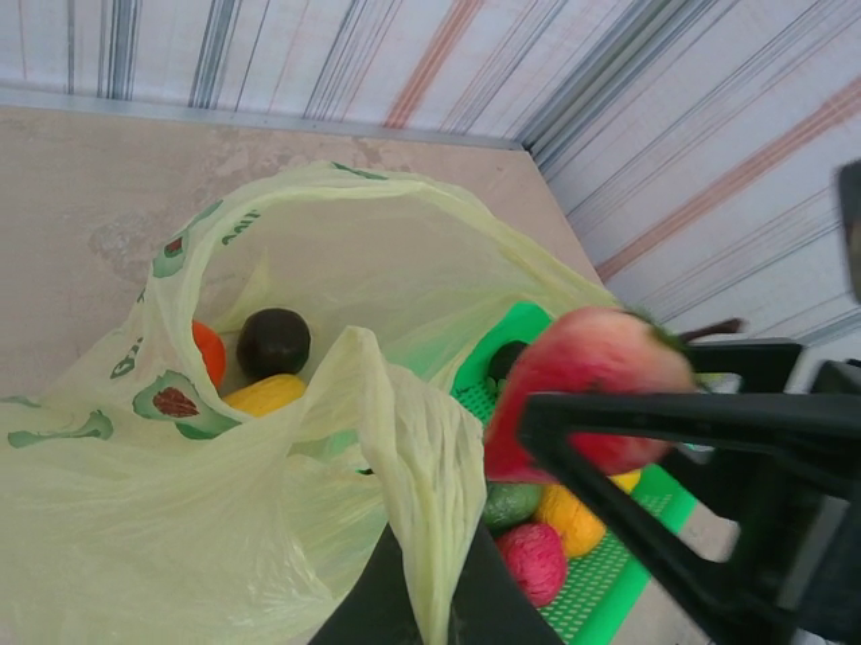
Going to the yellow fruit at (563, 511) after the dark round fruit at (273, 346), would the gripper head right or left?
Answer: Right.
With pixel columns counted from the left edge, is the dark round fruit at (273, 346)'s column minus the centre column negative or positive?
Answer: Negative.
